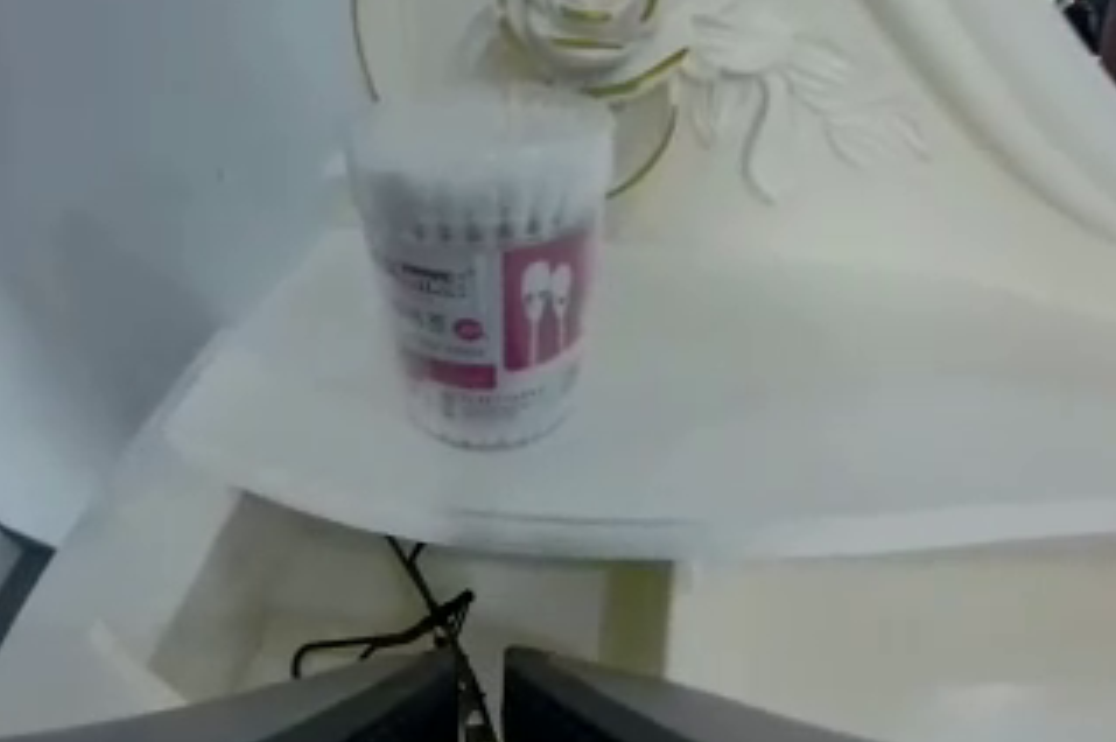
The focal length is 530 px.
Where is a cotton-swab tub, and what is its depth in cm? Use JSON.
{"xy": [488, 278], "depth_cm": 10.2}
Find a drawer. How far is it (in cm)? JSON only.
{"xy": [229, 582], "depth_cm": 15.5}
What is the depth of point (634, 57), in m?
0.139
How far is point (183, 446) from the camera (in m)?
0.152
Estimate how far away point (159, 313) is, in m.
0.348
